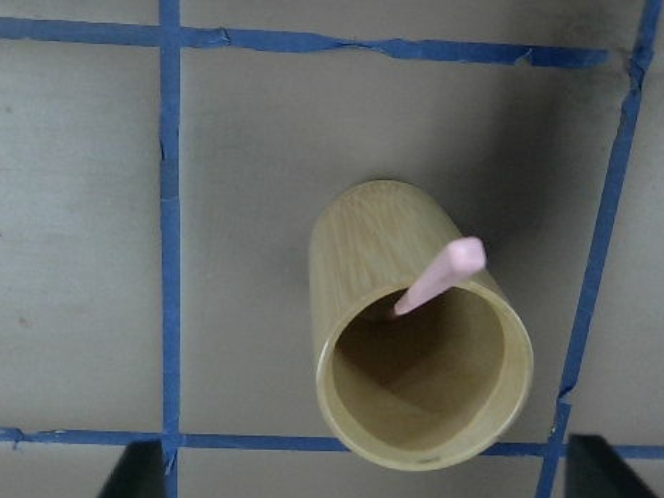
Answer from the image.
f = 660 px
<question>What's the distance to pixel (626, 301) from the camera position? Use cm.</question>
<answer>38 cm</answer>
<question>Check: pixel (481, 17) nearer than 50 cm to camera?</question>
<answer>yes</answer>
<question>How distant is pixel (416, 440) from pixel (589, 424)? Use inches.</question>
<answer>8 in</answer>
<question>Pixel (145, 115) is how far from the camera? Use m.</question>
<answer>0.33 m</answer>
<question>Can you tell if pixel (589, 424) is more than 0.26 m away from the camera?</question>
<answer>yes</answer>
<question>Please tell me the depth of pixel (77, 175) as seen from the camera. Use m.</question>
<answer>0.34 m</answer>
